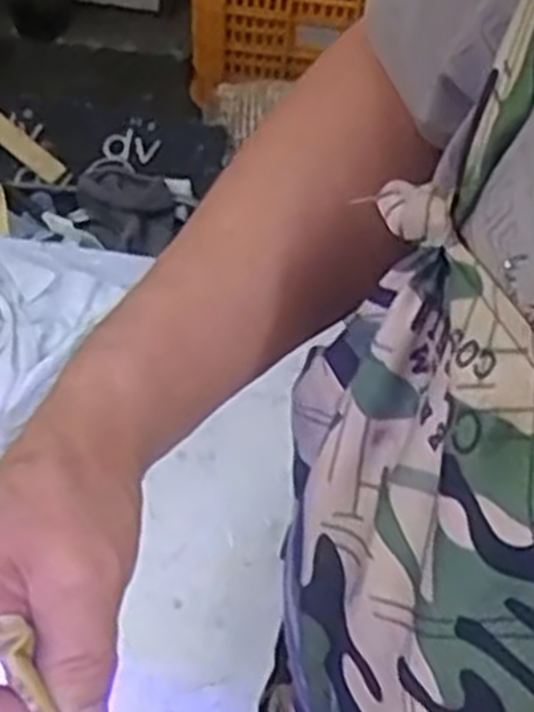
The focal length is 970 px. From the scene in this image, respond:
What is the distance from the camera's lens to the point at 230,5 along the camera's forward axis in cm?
154.1

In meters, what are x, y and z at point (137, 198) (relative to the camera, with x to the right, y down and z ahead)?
(-0.115, -0.139, 0.855)

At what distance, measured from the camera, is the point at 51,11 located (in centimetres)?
178.8

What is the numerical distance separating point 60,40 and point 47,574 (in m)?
1.607

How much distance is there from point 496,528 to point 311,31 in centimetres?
143.5

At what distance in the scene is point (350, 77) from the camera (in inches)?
16.47

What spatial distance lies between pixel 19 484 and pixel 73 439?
26 mm

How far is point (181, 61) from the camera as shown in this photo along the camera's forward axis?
175.4cm

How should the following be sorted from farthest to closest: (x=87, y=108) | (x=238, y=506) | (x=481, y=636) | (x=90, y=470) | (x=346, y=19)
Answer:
(x=346, y=19) > (x=87, y=108) > (x=238, y=506) > (x=90, y=470) > (x=481, y=636)

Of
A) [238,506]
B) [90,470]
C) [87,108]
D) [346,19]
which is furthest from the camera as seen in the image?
[346,19]

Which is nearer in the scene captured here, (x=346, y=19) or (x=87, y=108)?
(x=87, y=108)

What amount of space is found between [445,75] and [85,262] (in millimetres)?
423

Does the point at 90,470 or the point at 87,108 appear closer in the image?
the point at 90,470

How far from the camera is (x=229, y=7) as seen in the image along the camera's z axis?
1.548 m

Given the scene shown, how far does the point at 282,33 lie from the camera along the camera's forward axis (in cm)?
158.6

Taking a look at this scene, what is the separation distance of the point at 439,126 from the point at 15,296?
1.336ft

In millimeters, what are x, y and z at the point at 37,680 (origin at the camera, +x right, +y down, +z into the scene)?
(-72, 102, 303)

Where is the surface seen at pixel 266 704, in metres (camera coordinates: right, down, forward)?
(-0.001, 0.202, 0.566)

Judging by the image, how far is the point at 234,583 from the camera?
645 mm

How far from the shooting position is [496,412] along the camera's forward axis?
25.9 cm

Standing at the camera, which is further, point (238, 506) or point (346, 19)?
point (346, 19)

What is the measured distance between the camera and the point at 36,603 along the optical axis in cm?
30.7

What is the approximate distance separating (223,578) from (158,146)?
440 mm
